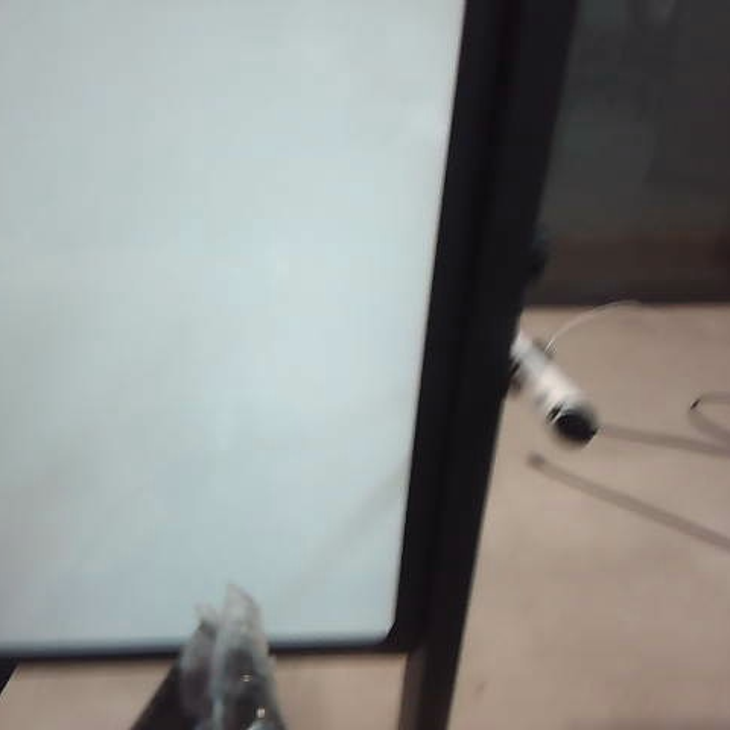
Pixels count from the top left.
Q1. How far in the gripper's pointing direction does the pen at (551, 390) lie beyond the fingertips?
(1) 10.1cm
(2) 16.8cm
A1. 2

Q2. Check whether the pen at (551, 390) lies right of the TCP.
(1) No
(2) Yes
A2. 2

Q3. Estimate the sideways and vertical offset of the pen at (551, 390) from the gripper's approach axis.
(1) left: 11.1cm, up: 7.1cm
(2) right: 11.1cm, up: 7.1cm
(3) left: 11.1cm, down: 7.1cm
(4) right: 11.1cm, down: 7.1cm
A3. 4

